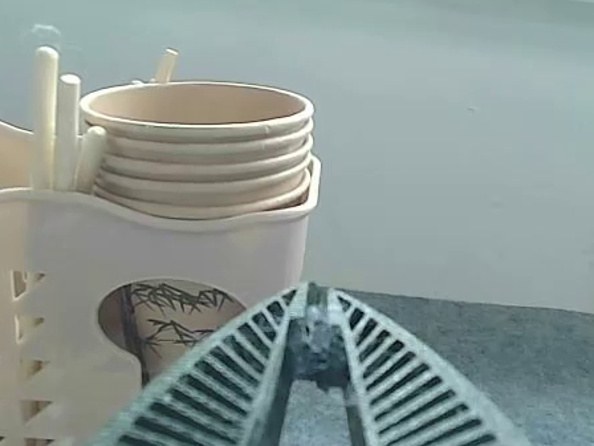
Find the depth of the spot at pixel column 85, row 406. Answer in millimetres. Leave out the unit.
208
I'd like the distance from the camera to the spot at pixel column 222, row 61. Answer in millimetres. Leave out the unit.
439
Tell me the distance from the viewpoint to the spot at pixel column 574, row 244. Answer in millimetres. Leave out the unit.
455
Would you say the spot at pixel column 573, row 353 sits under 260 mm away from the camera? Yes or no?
No
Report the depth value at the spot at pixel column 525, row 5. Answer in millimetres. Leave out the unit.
394
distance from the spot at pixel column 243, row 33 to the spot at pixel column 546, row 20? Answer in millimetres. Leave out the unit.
215
